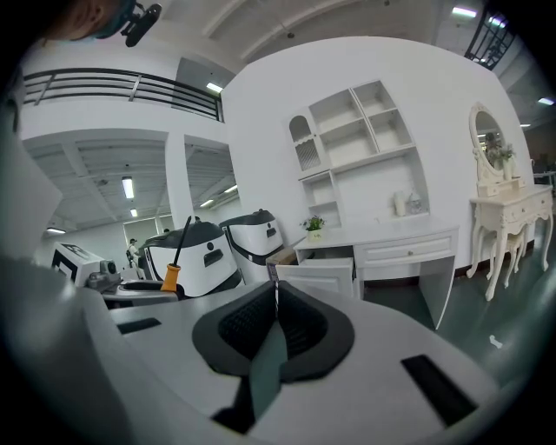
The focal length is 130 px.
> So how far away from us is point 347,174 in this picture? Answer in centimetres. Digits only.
111.9
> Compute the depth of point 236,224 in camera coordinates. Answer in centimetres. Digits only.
116.7
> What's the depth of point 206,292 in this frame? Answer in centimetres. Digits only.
65.1
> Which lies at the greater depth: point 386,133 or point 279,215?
point 279,215
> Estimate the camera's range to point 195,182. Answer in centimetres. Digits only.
355.3
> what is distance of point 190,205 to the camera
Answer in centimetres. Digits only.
136.0
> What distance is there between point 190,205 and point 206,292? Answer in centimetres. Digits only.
110.4
